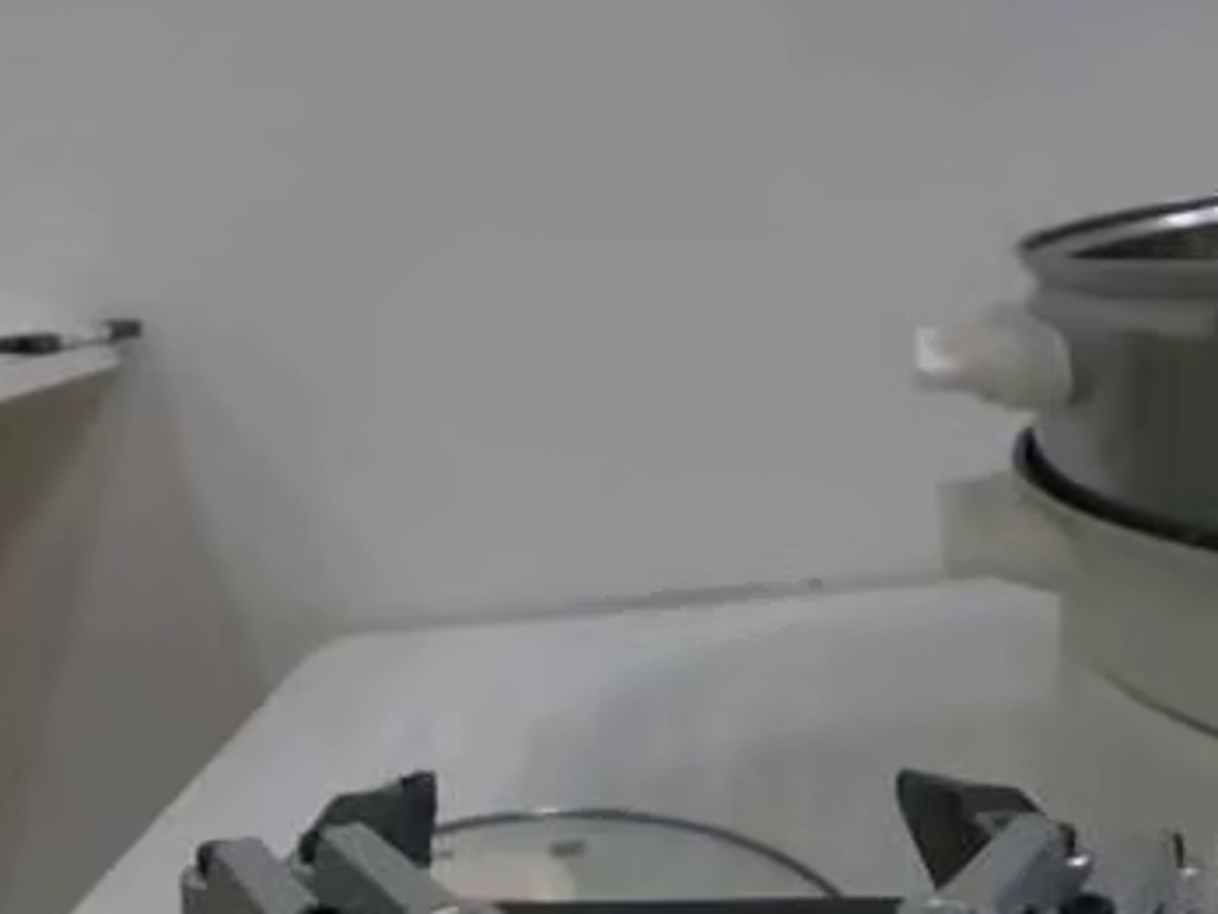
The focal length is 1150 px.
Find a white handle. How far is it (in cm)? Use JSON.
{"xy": [999, 355], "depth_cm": 34.4}
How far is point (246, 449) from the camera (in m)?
0.722
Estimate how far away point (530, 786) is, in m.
0.523
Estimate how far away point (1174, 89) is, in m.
0.602
